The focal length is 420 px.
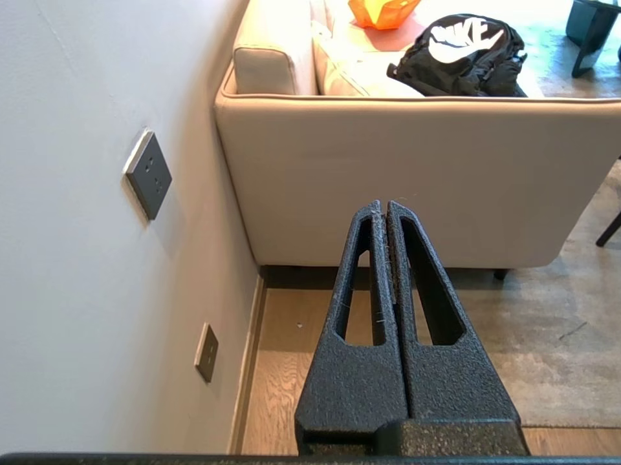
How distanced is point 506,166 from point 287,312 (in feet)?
2.402

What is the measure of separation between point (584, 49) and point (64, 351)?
248.9 centimetres

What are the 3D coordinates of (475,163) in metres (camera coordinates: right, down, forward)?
(0.348, -0.145, 0.867)

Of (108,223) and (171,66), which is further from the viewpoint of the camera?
(171,66)

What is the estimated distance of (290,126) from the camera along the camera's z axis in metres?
0.835

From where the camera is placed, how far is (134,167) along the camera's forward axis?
51.0 centimetres

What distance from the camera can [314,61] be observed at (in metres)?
1.058

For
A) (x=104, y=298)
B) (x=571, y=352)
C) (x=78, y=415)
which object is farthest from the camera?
(x=571, y=352)

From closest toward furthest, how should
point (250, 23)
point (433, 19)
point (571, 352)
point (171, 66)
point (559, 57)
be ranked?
point (171, 66) < point (250, 23) < point (571, 352) < point (433, 19) < point (559, 57)

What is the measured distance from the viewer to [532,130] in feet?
2.611

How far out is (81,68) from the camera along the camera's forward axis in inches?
16.67

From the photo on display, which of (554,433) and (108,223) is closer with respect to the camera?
(108,223)

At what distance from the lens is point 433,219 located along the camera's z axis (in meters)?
1.005

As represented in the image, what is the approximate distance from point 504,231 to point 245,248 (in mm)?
658

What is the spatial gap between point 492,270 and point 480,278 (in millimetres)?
53

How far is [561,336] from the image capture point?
1144mm

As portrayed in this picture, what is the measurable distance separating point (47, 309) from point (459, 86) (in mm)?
1079

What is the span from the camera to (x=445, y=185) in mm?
922

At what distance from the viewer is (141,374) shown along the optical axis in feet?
1.815

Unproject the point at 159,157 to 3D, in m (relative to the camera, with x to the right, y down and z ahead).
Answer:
(-0.196, -0.098, 0.574)

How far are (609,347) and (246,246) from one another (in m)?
1.042

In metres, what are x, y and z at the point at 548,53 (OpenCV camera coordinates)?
(1.326, -0.997, 2.254)

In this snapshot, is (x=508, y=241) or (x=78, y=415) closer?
(x=78, y=415)
